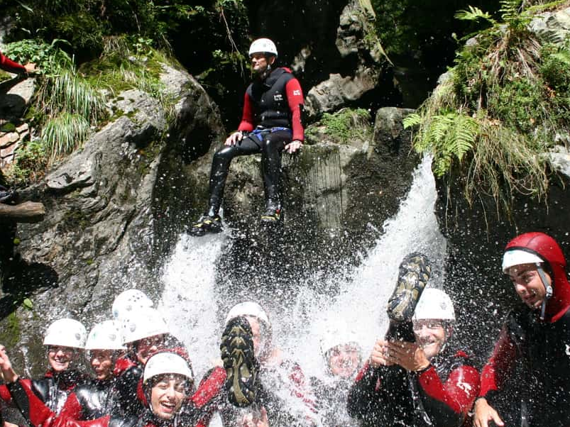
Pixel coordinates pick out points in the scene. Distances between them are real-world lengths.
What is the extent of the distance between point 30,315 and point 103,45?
3.60m

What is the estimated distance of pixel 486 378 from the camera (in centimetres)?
357

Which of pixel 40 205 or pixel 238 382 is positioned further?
pixel 40 205

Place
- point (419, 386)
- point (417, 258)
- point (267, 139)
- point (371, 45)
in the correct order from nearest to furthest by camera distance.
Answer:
point (419, 386), point (417, 258), point (267, 139), point (371, 45)

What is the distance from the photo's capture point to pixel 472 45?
5.48 metres

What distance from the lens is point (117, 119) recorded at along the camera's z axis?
618 cm

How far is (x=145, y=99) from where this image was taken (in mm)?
6422

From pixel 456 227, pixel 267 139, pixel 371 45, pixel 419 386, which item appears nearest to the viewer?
pixel 419 386

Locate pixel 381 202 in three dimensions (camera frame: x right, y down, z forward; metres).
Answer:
(1.08, -0.12, 6.03)

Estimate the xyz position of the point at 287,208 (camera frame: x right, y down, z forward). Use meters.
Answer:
(0.02, -0.06, 6.34)

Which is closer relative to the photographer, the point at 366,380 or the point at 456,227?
the point at 366,380

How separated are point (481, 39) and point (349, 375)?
142 inches

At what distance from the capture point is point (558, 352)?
130 inches

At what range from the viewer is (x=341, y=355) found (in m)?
4.03

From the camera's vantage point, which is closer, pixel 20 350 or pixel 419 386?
pixel 419 386

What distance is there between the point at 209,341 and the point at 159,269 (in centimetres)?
110

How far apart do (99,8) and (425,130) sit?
15.5 feet

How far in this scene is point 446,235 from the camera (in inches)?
206

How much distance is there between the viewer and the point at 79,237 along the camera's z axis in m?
5.75

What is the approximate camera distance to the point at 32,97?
244 inches

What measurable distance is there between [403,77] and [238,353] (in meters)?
5.97

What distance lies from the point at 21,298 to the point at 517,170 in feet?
16.1

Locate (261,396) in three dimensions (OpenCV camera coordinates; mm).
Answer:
(-167, 1295, 3774)
